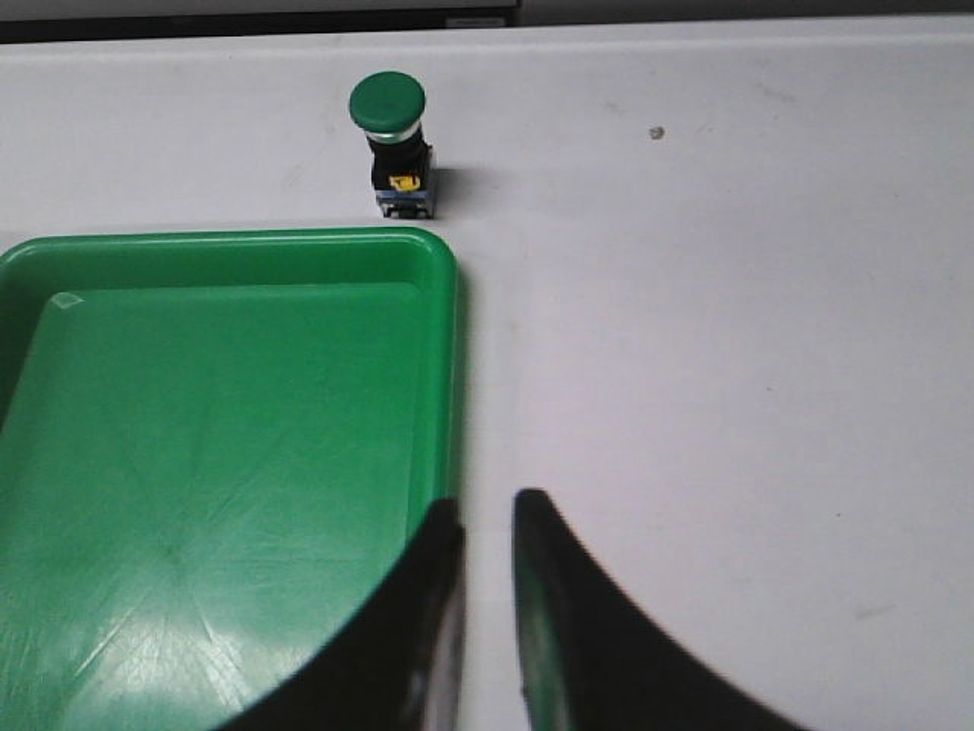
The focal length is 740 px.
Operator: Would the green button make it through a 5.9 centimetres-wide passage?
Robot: yep
